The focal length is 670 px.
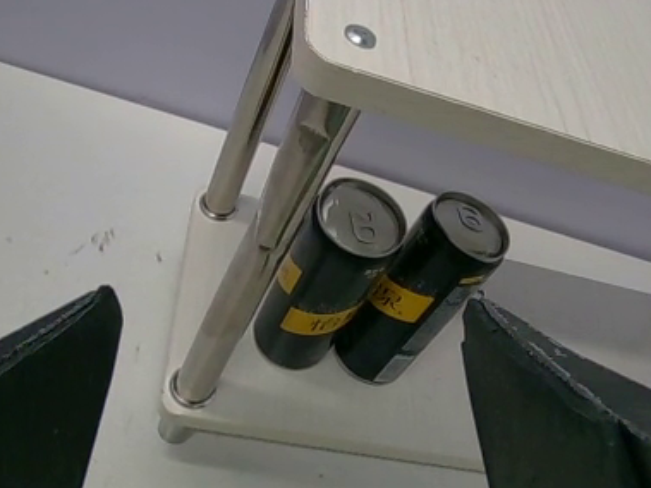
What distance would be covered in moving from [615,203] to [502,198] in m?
0.13

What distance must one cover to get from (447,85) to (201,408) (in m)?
0.28

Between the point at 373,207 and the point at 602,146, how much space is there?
0.16 m

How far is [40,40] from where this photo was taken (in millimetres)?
621

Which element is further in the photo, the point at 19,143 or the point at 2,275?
the point at 19,143

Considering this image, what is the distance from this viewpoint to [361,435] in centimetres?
46.3

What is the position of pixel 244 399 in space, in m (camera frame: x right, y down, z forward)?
(-0.053, 0.103, 0.445)

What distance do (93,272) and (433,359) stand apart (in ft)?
0.91

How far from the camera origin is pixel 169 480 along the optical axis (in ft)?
1.51

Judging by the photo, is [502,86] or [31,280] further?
[31,280]

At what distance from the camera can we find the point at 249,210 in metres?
0.54

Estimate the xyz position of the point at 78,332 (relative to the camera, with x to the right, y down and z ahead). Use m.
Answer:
(-0.046, 0.016, 0.124)

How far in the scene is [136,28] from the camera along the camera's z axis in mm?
612

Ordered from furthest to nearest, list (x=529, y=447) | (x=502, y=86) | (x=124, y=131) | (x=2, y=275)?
(x=124, y=131) → (x=2, y=275) → (x=502, y=86) → (x=529, y=447)

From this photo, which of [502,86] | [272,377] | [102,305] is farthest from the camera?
[272,377]

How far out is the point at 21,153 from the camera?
581 mm

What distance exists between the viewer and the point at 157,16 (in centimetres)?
60.3

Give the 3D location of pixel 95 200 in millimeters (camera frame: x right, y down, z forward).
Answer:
(-200, -38, 579)

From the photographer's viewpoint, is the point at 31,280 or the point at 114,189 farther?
the point at 114,189

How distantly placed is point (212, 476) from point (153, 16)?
40.0 centimetres

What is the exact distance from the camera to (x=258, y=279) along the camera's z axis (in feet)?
1.09

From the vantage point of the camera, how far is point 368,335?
452 millimetres
